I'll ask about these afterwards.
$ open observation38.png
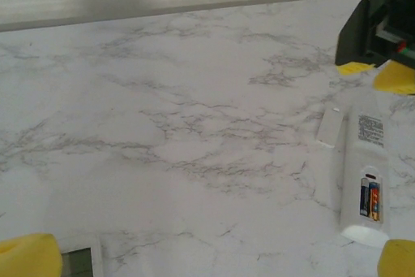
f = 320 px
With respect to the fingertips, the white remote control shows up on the right side of the frame.
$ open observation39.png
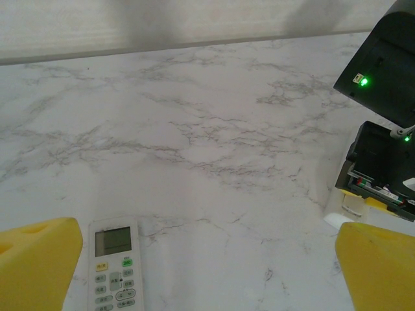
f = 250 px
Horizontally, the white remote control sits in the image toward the left.
